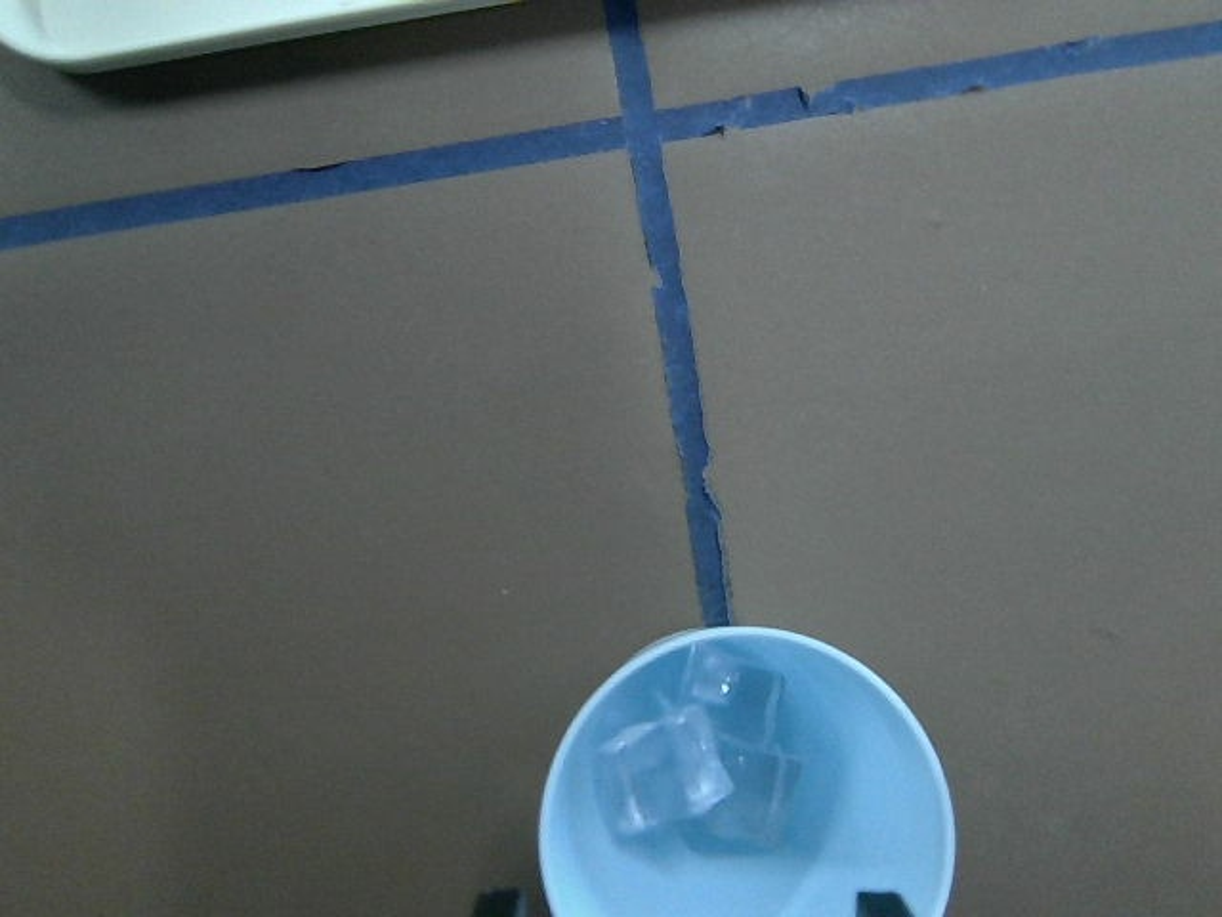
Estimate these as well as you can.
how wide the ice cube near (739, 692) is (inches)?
About 1.0 in across.

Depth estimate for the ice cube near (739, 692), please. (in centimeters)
23.4 cm.

